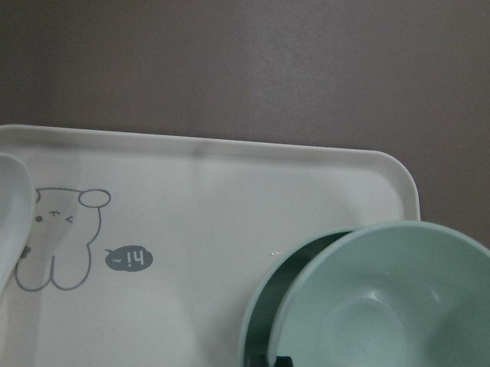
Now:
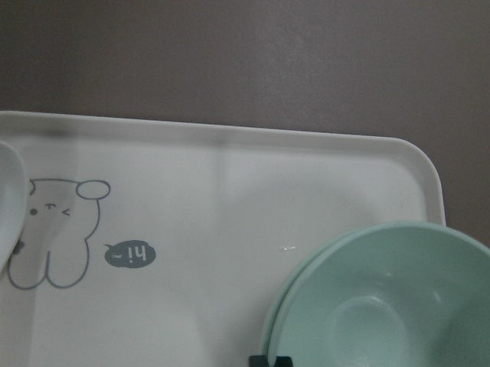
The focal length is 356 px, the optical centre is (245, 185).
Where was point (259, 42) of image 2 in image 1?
[251, 58]
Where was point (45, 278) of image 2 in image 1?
[50, 281]
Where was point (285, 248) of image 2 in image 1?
[273, 253]
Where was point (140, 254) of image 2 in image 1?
[138, 258]
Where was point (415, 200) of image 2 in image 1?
[393, 209]
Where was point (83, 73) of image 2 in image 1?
[85, 87]
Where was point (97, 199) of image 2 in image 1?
[98, 208]
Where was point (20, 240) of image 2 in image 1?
[27, 245]
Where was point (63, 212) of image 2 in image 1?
[67, 219]
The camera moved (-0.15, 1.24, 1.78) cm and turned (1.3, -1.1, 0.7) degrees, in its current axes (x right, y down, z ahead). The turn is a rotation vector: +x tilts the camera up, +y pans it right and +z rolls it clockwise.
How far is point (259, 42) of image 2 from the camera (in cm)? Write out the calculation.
Match in image 1: (251, 58)
Lens distortion: small
Without the rotation = (251, 58) rotated by (-1.3, 1.1, -0.7) degrees = (256, 67)
Parallax in y = 67 - 42 = 25 px
Pixels from centre = 67 - 185 = -118 px
Depth = (focal length × move down - pixels from centre × move ahead) / parallax = (356 × 1.24 - (-118) × 1.78) / 25 = (441.44 - (-210.04)) / 25 = 651.48 / 25 = 26.1 cm
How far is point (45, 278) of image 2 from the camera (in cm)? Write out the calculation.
Match in image 1: (50, 281)
Lens distortion: small
Without the rotation = (50, 281) rotated by (-1.3, 1.1, -0.7) degrees = (59, 291)
Parallax in x = 59 - 45 = 14 px
Pixels from centre = 59 - 245 = -186 px
Depth = (focal length × move right - pixels from centre × move ahead) / parallax = (356 × (-0.15) - (-186) × 1.78) / 14 = (-53.4 - (-331.08)) / 14 = 277.68 / 14 = 19.8 cm
